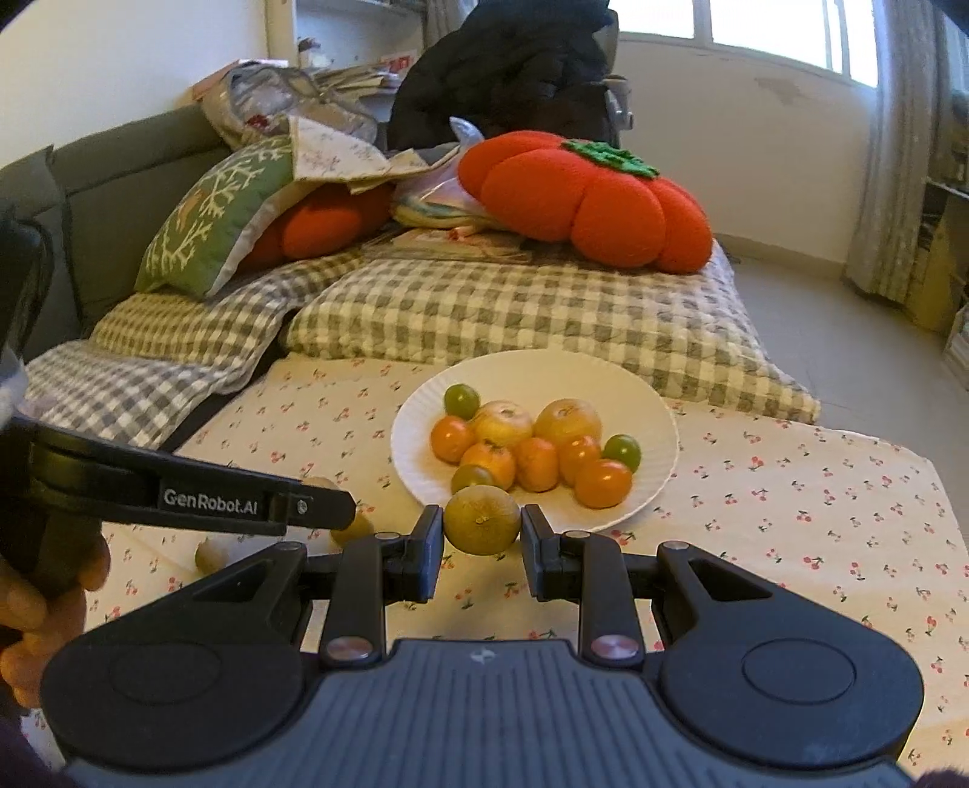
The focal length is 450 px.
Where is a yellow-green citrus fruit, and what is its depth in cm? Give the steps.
Pixel: (482, 519)
Opposite edges: (482, 483), (482, 555)
Apparent size = 555 - 483 = 72 px
True size ≈ 2.3 cm
Depth = focal length · true size / apparent size = 450 · 2.3 / 72 = 14.4 cm
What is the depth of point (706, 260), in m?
0.514
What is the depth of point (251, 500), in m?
0.123
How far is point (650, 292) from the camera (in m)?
0.459
